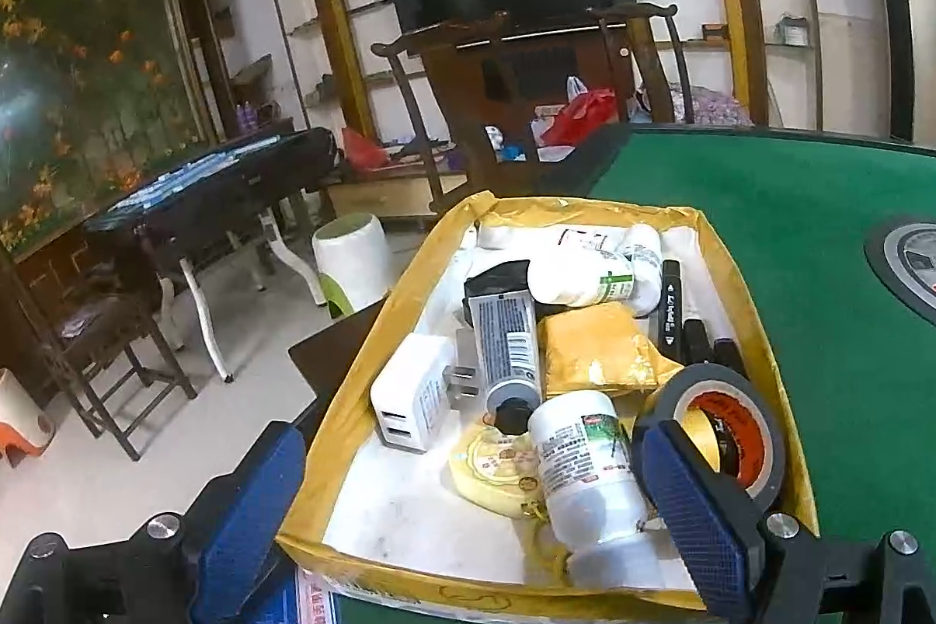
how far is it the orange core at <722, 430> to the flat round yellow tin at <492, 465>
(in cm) Just about 8.7 cm.
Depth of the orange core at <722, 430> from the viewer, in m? The depth is 0.146 m.
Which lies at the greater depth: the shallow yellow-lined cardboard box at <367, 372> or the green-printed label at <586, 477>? That's the shallow yellow-lined cardboard box.
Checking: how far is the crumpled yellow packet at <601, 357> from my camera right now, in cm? I'd say 20.2 cm.
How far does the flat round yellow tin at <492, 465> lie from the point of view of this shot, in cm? Maybe 17.7 cm.
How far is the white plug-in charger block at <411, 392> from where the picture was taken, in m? The depth is 0.189 m.
